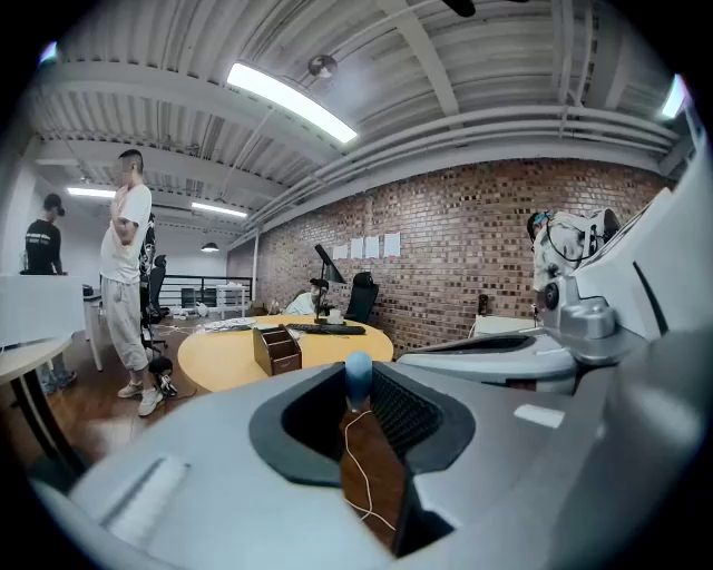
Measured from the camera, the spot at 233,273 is 4.523 m away.
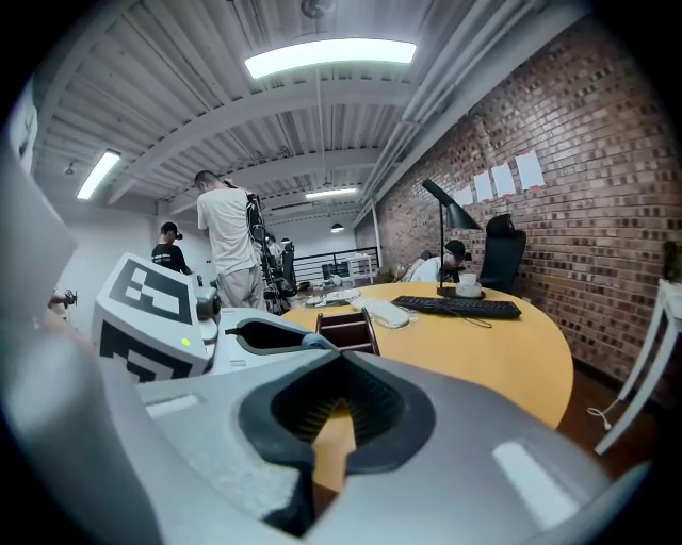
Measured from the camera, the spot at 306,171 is 2.830 m away.
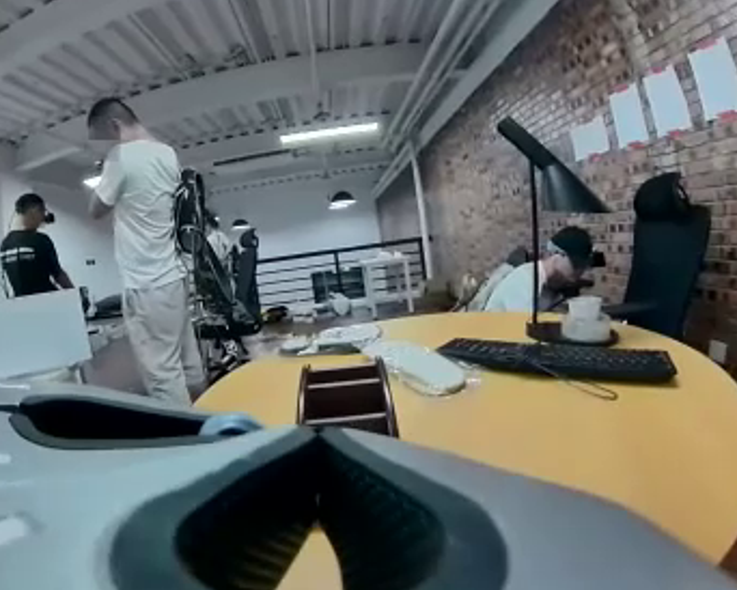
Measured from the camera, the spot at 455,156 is 3.843 m away.
